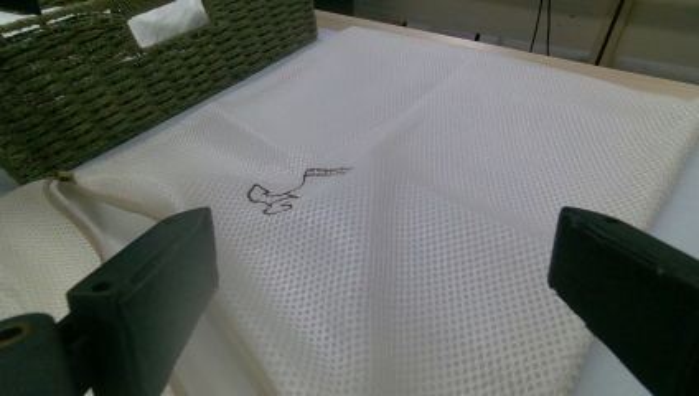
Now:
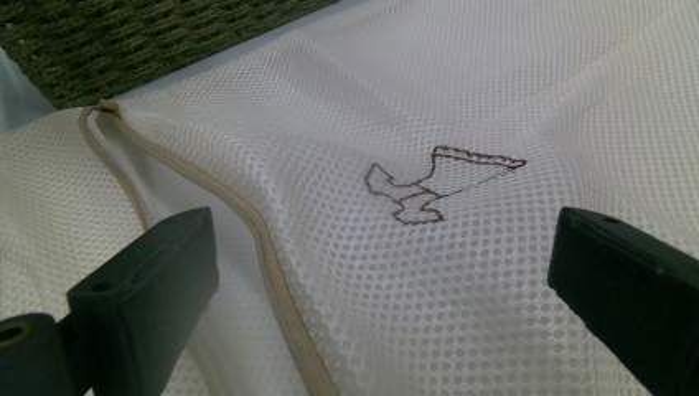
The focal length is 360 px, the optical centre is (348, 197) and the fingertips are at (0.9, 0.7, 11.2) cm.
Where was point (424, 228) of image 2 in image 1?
[279, 215]
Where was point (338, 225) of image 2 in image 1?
[228, 222]
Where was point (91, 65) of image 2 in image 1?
[49, 149]
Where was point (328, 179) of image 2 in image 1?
[221, 196]
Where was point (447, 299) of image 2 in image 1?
[292, 251]
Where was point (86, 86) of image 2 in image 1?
[45, 165]
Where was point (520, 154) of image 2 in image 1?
[354, 165]
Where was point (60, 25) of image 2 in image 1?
[23, 123]
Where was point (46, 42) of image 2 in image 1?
[13, 136]
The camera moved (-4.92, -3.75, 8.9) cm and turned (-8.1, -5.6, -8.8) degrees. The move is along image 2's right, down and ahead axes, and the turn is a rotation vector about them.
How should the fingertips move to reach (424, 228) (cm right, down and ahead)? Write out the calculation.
Same point in image 1: (279, 215)
Lens distortion: small
Without the rotation = (279, 215) rotated by (8.1, 5.6, 8.8) degrees = (317, 156)
Shift in x = 317 − 424 = -107 px
Pixels from centre = 317 − 348 = -31 px
Depth = (focal length × move right − pixels from centre × move ahead) ÷ shift = (360 × (-4.92) − (-31) × 8.9) ÷ (-107) = (-1771.2 − (-275.9)) ÷ (-107) = -1495.3 ÷ (-107) = 14.0 cm
Right of the camera = (x − centre x) × depth ÷ focal length = (424 − 348) × 14.0 ÷ 360 = 3.0 cm
Down from the camera = (y − centre y) × depth ÷ focal length = (228 − 197) × 14.0 ÷ 360 = 1.2 cm
Offset = (right, down, depth) − fingertips = (3.0, 1.2, 14.0) − (0.9, 0.7, 11.2) = (2.1, 0.5, 2.8) cm
If I closed now, would that point be between the fingertips? no
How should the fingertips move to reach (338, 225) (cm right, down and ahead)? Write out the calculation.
Same point in image 1: (228, 222)
Lens distortion: small
Without the rotation = (228, 222) rotated by (8.1, 5.6, 8.8) degrees = (267, 156)
Shift in x = 267 − 338 = -71 px
Pixels from centre = 267 − 348 = -81 px
Depth = (focal length × move right − pixels from centre × move ahead) ÷ shift = (360 × (-4.92) − (-81) × 8.9) ÷ (-71) = (-1771.2 − (-720.9)) ÷ (-71) = -1050.3 ÷ (-71) = 14.8 cm
Right of the camera = (x − centre x) × depth ÷ focal length = (338 − 348) × 14.8 ÷ 360 = -0.4 cm
Down from the camera = (y − centre y) × depth ÷ focal length = (225 − 197) × 14.8 ÷ 360 = 1.2 cm
Offset = (right, down, depth) − fingertips = (-0.4, 1.2, 14.8) − (0.9, 0.7, 11.2) = (-1.3, 0.5, 3.6) cm
If I closed now, would that point be between the fingertips? no
